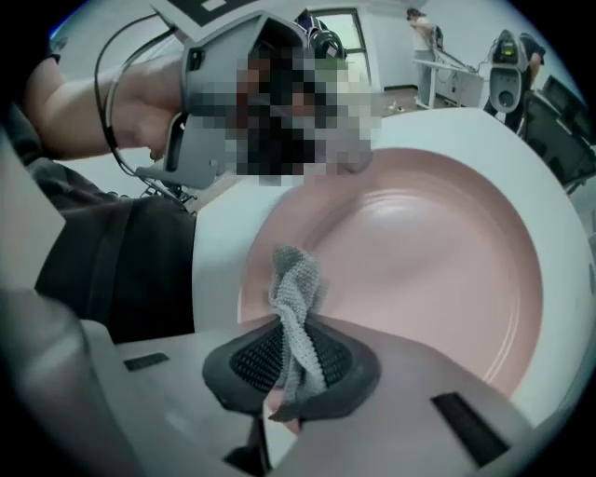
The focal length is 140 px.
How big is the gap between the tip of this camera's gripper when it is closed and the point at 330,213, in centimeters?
9.7

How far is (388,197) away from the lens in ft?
0.413

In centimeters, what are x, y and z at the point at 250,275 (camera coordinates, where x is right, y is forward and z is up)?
(-4.0, 11.7, -2.8)

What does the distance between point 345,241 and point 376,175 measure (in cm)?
7.3

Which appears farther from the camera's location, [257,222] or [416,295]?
[257,222]

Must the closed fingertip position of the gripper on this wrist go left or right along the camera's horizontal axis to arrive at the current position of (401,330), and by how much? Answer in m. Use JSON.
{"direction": "right", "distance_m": 0.093}

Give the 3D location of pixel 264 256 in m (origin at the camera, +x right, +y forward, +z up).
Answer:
(-0.030, 0.126, -0.013)

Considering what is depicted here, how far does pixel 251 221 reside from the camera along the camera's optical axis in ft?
0.594

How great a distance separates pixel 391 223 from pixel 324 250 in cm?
7.2

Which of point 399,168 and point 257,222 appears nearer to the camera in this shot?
point 399,168

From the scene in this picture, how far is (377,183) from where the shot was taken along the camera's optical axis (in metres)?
0.124

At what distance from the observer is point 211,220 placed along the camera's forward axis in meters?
0.224

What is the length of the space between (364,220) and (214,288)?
0.201 metres

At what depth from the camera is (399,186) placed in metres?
0.119

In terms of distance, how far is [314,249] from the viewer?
139 millimetres

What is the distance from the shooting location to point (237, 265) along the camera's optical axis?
0.167m

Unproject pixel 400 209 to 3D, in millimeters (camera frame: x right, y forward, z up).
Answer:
(104, 121, 34)

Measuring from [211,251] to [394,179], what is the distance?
0.251 m

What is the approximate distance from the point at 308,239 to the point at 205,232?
19.0 cm

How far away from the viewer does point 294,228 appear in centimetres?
13.5

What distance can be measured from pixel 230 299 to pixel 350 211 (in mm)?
169

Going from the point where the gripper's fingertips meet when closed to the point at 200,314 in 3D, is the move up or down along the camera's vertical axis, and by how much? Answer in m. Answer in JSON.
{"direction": "down", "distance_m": 0.049}

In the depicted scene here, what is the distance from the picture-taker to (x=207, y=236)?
21.5cm

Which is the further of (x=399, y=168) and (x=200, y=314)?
(x=200, y=314)

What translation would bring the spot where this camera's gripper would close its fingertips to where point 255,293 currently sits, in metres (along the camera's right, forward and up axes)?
(-0.029, 0.011, 0.008)
